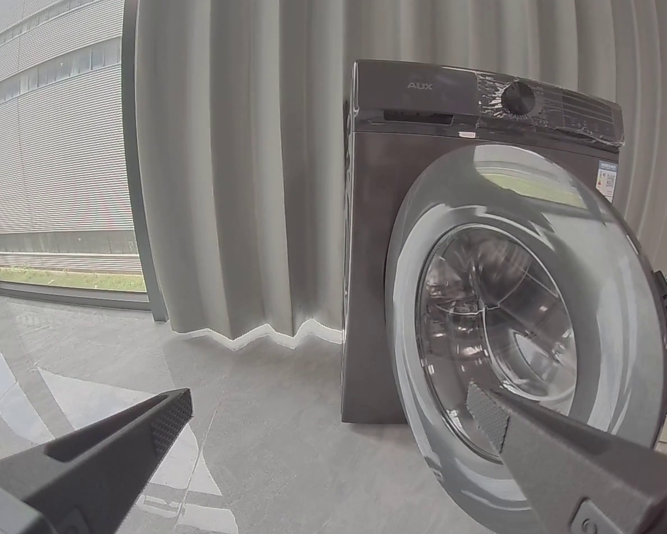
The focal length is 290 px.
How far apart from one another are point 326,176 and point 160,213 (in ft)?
1.858

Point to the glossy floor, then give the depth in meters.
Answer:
[82,398], 0.706 meters

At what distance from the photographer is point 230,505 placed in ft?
1.701

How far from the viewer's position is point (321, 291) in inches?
41.50

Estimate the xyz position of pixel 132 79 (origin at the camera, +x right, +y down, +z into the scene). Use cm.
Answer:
(-69.4, -63.9, 75.5)

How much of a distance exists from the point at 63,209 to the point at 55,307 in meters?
0.518

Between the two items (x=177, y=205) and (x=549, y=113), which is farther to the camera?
(x=177, y=205)

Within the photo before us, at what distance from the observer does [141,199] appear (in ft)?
3.031

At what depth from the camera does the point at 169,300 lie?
3.262ft

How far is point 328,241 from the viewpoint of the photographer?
96.3 centimetres

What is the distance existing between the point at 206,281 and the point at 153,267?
0.840 ft

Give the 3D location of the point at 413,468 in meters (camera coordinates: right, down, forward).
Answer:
(0.194, 0.487, 0.620)

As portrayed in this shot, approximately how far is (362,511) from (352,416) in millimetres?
239

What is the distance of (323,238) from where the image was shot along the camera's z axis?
969 millimetres

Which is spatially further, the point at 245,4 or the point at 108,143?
the point at 108,143

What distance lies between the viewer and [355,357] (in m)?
0.641

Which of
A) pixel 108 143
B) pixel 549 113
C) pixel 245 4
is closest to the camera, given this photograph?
pixel 549 113

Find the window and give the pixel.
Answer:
(48, 117)

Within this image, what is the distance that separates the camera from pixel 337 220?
918 mm
